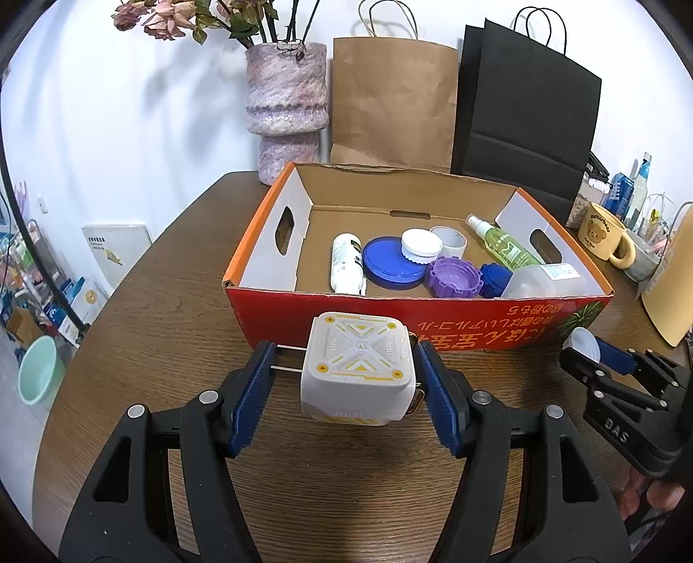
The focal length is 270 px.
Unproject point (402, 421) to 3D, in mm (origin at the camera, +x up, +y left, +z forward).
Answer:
(-96, -37, 153)

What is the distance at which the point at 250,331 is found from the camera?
170 mm

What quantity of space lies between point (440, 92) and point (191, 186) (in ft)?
1.803

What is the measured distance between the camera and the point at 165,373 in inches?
6.43

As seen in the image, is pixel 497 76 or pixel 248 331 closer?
pixel 248 331

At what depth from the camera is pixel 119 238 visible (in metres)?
0.636

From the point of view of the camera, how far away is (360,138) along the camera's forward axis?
1.289ft

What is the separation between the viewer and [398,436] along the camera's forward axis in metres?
0.145

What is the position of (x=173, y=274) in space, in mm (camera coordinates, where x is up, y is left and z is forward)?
(0, 187, 248)

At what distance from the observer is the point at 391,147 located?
1.265 feet

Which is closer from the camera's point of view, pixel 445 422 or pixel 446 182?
pixel 445 422

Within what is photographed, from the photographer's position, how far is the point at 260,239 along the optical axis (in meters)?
0.192

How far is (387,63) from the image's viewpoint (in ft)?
1.017

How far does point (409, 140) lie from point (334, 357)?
1.253ft

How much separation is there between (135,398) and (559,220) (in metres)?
0.640

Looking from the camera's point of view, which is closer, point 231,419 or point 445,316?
point 231,419

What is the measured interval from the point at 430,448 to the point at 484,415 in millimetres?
102

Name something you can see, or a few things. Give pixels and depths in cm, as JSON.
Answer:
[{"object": "white cube charger", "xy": [357, 368], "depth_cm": 9.2}]
